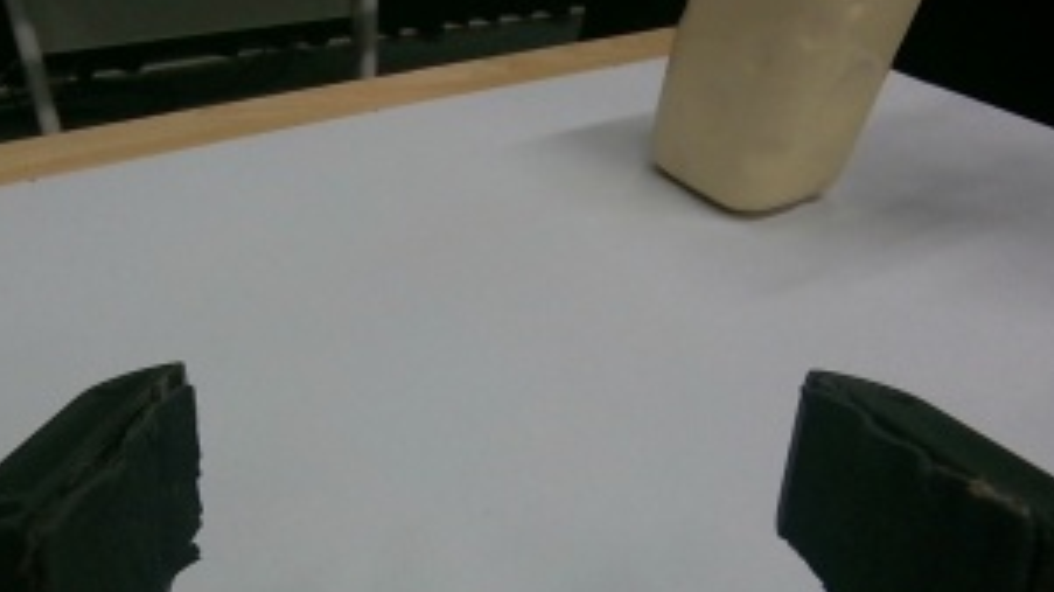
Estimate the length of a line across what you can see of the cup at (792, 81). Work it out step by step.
True size ≈ 9.9 cm
Edges: (673, 48), (872, 104)
Size in pixels = sqrt((872 - 673)^2 + (104 - 48)^2) = 207 px
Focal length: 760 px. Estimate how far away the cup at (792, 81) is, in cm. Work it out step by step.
Distance from the camera = focal length * true size / size in pixels = 760 * 9.9 / 207 = 36.3 cm
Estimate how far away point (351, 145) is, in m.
0.429
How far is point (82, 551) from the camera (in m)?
0.071
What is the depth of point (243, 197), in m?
0.377
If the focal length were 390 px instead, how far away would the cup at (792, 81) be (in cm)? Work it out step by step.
Distance from the camera = focal length * true size / size in pixels = 390 * 9.9 / 207 = 18.7 cm
